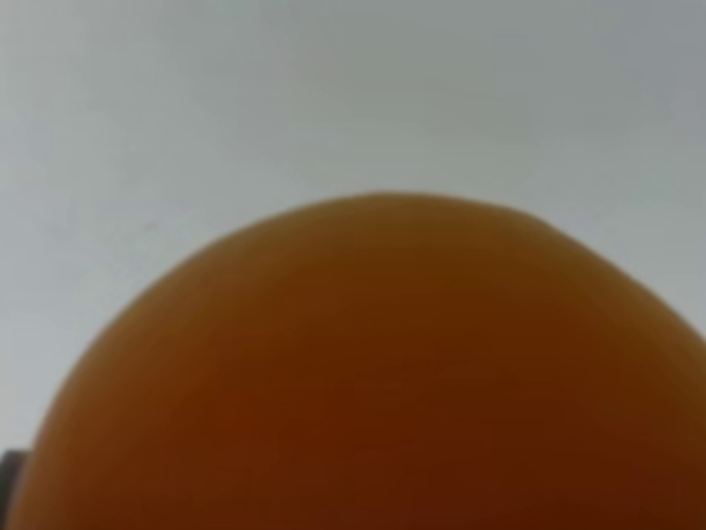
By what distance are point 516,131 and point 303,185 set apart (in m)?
0.04

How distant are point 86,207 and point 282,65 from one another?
3.9 centimetres

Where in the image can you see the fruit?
(408,458)

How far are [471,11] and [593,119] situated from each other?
0.03 m

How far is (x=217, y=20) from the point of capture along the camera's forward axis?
0.20 m

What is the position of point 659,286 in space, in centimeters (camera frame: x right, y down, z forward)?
(5.3, 0.4, 22.3)

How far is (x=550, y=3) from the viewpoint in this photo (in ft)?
0.69

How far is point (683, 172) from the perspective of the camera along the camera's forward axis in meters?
0.22

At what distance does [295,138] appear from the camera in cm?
21.0

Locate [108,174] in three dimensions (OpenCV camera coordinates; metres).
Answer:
(-0.039, -0.015, 0.208)

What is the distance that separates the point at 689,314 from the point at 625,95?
0.04 m

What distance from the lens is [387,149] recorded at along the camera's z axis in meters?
0.21

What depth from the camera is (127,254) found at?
8.33 inches

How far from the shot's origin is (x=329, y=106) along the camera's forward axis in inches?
8.23

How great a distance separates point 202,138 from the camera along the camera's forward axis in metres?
0.21
